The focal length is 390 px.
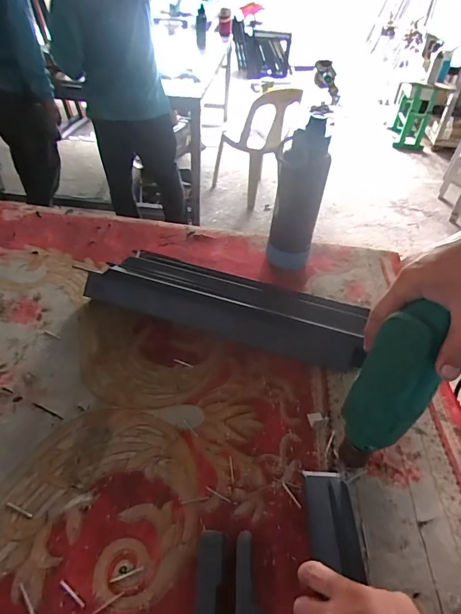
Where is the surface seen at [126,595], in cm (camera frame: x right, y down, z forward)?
(-10.6, 29.6, 40.5)

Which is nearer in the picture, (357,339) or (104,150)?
(357,339)

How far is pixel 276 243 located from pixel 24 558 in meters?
0.663

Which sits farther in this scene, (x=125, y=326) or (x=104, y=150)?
(x=104, y=150)

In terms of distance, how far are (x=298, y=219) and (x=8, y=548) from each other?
0.695 metres

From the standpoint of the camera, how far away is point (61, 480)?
485 millimetres

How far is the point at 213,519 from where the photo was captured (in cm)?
46.7

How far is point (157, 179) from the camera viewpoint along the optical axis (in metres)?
2.524

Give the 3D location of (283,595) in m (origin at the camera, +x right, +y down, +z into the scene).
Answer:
(0.055, 0.299, 0.409)

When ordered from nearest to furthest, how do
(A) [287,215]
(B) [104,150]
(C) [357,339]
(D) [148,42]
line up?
(C) [357,339]
(A) [287,215]
(D) [148,42]
(B) [104,150]

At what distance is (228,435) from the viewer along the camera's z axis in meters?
0.546

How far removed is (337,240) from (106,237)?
75.82 inches

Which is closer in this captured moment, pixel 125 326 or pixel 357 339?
pixel 357 339

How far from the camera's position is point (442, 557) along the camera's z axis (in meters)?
0.432

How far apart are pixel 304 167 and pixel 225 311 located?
0.307m

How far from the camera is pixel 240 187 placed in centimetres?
285.1

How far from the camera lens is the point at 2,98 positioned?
152.2 centimetres

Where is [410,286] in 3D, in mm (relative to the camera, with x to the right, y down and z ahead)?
(151, -17, 333)

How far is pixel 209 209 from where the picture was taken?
9.023 feet

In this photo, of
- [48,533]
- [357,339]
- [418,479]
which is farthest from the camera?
[357,339]

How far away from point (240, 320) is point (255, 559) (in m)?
0.337

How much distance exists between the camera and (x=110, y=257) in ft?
2.737

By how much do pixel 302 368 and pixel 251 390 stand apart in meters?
0.095
